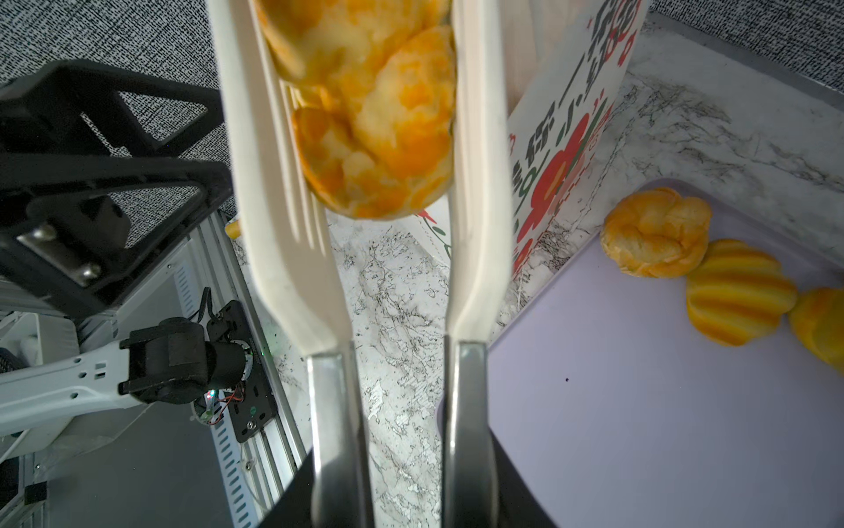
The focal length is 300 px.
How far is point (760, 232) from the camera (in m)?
0.298
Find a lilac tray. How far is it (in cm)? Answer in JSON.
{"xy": [652, 427], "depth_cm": 28.2}
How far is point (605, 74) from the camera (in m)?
0.211
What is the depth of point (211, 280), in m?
0.550
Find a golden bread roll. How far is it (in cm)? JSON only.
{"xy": [655, 235], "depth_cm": 28.5}
